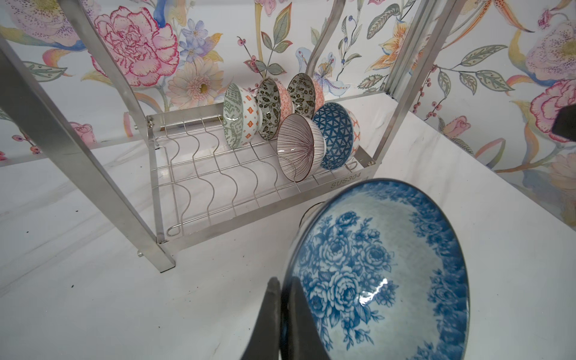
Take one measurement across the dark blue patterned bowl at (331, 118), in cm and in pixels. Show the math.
True size ≈ 11.3 cm
Opposite edges: (328, 102), (341, 166)
Apparent size = √((341 − 328)² + (166 − 102)²) = 65 px
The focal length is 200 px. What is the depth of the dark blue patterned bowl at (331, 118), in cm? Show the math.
Depth = focal length × true size / apparent size = 200 × 11.3 / 65 = 34.8 cm
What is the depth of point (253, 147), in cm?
47.2
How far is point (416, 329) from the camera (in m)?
0.13
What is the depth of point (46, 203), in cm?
34.7
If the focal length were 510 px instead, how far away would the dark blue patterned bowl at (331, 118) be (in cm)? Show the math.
Depth = focal length × true size / apparent size = 510 × 11.3 / 65 = 88.7 cm
